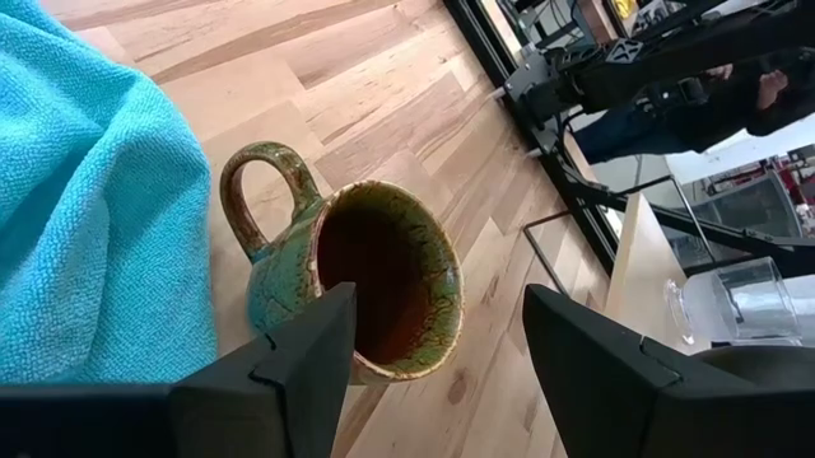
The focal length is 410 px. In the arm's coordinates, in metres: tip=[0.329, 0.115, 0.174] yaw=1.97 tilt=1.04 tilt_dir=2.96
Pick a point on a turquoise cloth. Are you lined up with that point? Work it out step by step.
Turquoise cloth: pixel (106, 304)
Going straight down, the gripper lands at: (202, 372)
Gap right in the picture ≈ -0.058 m
Gap up in the picture ≈ 0.024 m
Picture right, in the arm's axes = (cos(yaw), sin(yaw)) = (cos(1.97), sin(1.97)) = (-0.389, 0.921)
Picture up, in the arm's axes = (-sin(yaw), cos(yaw)) = (-0.921, -0.389)
Move = gap right × picture right + gap up × picture up = -0.058 × (-0.389, 0.921) + 0.024 × (-0.921, -0.389) = (0.000, -0.063) m
Goal = tip + move = (0.329, 0.115) + (0.000, -0.063) = (0.329, 0.052) m
Length of the move = √(0.000² + (-0.063)²) = 0.063 m
Lined up (within 0.02 m)? 0.063 ≥ 0.02, so no
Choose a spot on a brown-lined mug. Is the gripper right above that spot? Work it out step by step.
Brown-lined mug: pixel (363, 237)
Going straight down, the gripper lands at: (202, 372)
Gap right in the picture ≈ 0.056 m
Gap up in the picture ≈ 0.079 m
Picture right, in the arm's axes = (cos(yaw), sin(yaw)) = (cos(1.97), sin(1.97)) = (-0.389, 0.921)
Picture up, in the arm's axes = (-sin(yaw), cos(yaw)) = (-0.921, -0.389)
Move = gap right × picture right + gap up × picture up = 0.056 × (-0.389, 0.921) + 0.079 × (-0.921, -0.389) = (-0.095, 0.021) m
Goal = tip + move = (0.329, 0.115) + (-0.095, 0.021) = (0.234, 0.136) m
Length of the move = √((-0.095)² + 0.021²) = 0.097 m
Lined up (within 0.02 m)? 0.097 ≥ 0.02, so no
